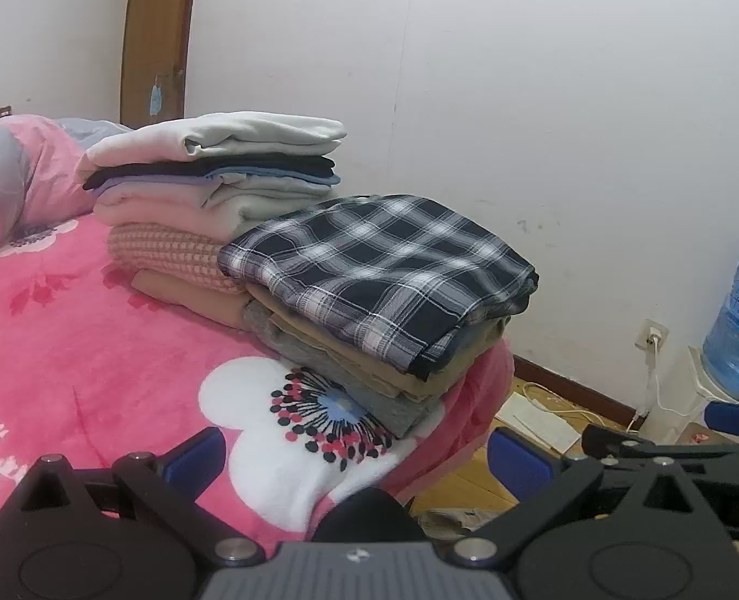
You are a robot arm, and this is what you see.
Relative to the camera, the white garment near column 217, row 138 sits at a depth of 34.6 cm.
Relative to the camera, point column 627, row 414 sits at a depth of 110.4 cm.
Between the pink flowered bed near column 54, row 356 and point column 612, row 215, the one that lies farther from the camera is point column 612, row 215.
Between point column 461, row 78 and point column 340, row 445, the one more in the foreground is point column 340, row 445.
Seen from the camera, point column 195, row 230 lies at a depth of 39.4 cm.
Along the camera's viewing axis, point column 194, row 176 is 34.3 cm out.
From the pink flowered bed near column 54, row 356 to point column 461, row 78 it is 123.3 cm.
From where the picture was taken, point column 472, row 114 is about 112.4 cm away.
